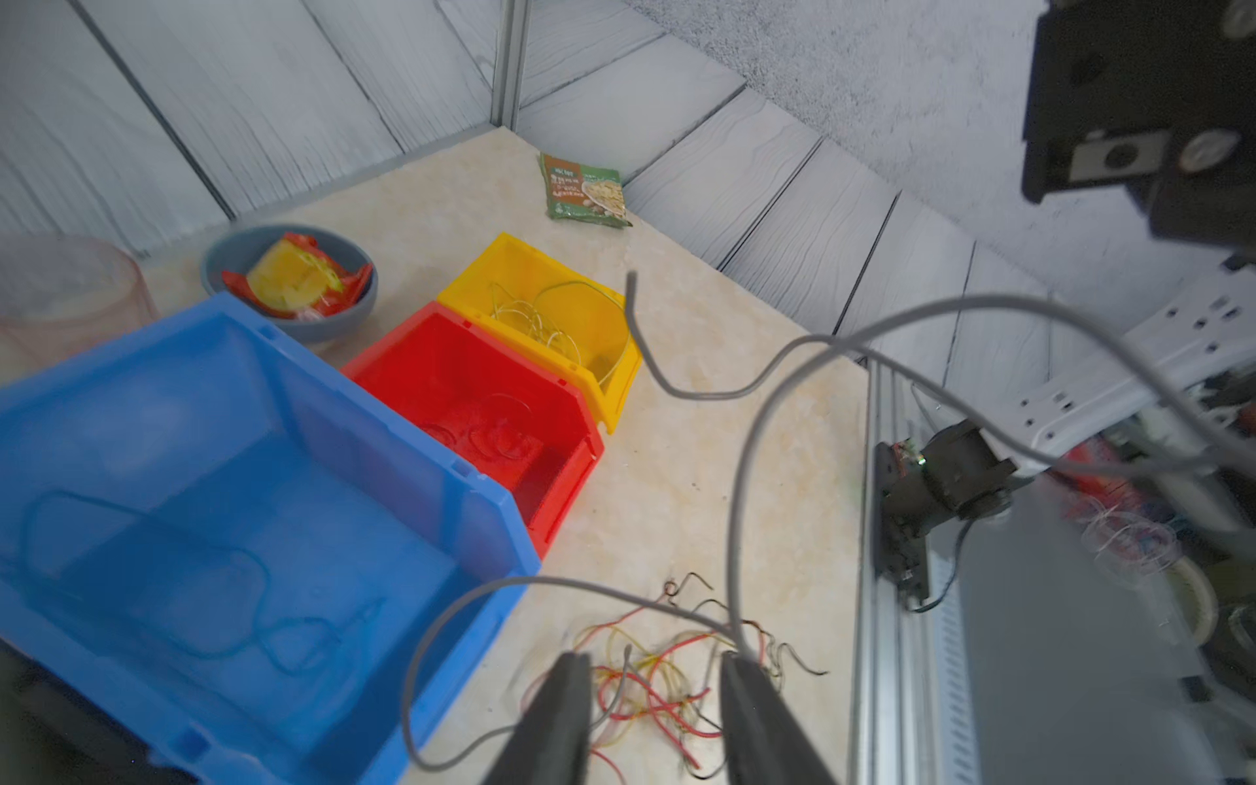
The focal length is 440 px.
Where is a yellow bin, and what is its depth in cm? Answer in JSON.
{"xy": [556, 314], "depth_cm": 46.6}
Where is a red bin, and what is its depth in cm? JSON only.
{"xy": [499, 410], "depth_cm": 39.6}
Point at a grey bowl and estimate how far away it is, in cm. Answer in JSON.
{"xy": [237, 252], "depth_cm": 35.7}
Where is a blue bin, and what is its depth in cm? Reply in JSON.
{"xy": [246, 535], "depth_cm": 28.5}
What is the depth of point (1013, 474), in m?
0.425
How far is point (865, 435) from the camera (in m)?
0.623
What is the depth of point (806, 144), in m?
0.627
